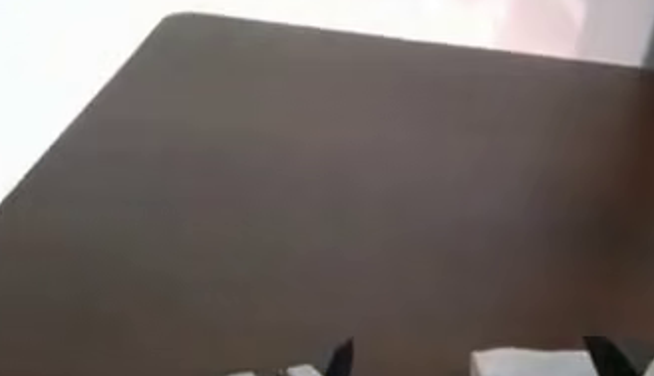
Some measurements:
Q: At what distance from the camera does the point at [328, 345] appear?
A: 29.1 cm
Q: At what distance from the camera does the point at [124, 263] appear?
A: 33.1 cm
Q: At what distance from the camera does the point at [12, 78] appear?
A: 81.5 cm
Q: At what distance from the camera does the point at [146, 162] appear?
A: 40.0 cm
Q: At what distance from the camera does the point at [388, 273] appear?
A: 32.9 cm
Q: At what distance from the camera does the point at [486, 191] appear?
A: 38.8 cm
